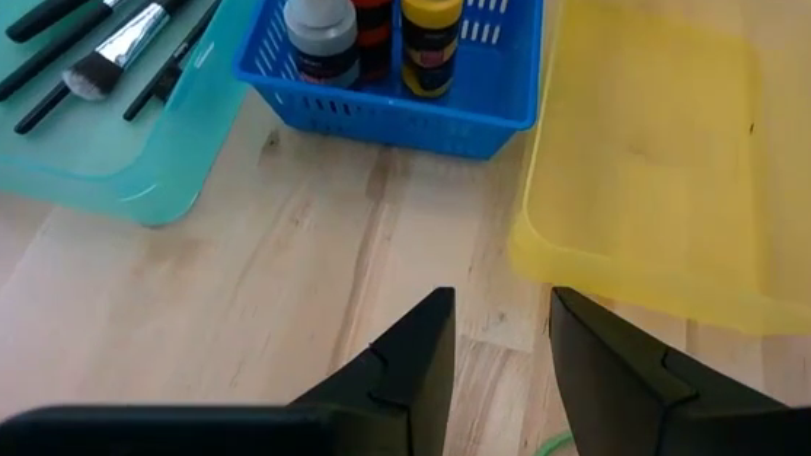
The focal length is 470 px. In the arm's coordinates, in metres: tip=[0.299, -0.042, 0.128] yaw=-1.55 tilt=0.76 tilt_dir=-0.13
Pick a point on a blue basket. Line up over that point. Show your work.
Blue basket: pixel (460, 124)
Where the gripper would land: (441, 371)
Offset right in the image ≈ 0.002 m
Offset up in the image ≈ 0.117 m
Image right, in the arm's axes = (cos(yaw), sin(yaw)) = (cos(-1.55), sin(-1.55)) = (0.021, -1.000)
Image up, in the arm's axes = (-sin(yaw), cos(yaw)) = (1.000, 0.021)
Move = offset right · image right + offset up · image up = 0.002 · (0.021, -1.000) + 0.117 · (1.000, 0.021) = (0.117, 0.000) m
Target = tip + move = (0.299, -0.042) + (0.117, 0.000) = (0.416, -0.042) m
Length of the move = √(0.117² + 0.000²) = 0.117 m
Lined up to begin with (within 0.02 m)? 0.117 ≥ 0.02, so no
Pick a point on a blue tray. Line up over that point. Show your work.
Blue tray: pixel (82, 139)
Where the gripper would land: (441, 371)
Offset right in the image ≈ -0.206 m
Offset up in the image ≈ 0.120 m
Image right, in the arm's axes = (cos(yaw), sin(yaw)) = (cos(-1.55), sin(-1.55)) = (0.021, -1.000)
Image up, in the arm's axes = (-sin(yaw), cos(yaw)) = (1.000, 0.021)
Move = offset right · image right + offset up · image up = -0.206 · (0.021, -1.000) + 0.120 · (1.000, 0.021) = (0.116, 0.209) m
Target = tip + move = (0.299, -0.042) + (0.116, 0.209) = (0.415, 0.167) m
Length of the move = √(0.116² + 0.209²) = 0.239 m
Lined up to begin with (within 0.02 m)? 0.239 ≥ 0.02, so no
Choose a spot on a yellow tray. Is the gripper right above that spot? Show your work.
Yellow tray: pixel (702, 216)
Where the gripper would land: (441, 371)
Offset right in the image ≈ 0.167 m
Offset up in the image ≈ 0.098 m
Image right, in the arm's axes = (cos(yaw), sin(yaw)) = (cos(-1.55), sin(-1.55)) = (0.021, -1.000)
Image up, in the arm's axes = (-sin(yaw), cos(yaw)) = (1.000, 0.021)
Move = offset right · image right + offset up · image up = 0.167 · (0.021, -1.000) + 0.098 · (1.000, 0.021) = (0.102, -0.165) m
Target = tip + move = (0.299, -0.042) + (0.102, -0.165) = (0.401, -0.207) m
Length of the move = √(0.102² + (-0.165)²) = 0.194 m
Lined up (within 0.02 m)? 0.194 ≥ 0.02, so no
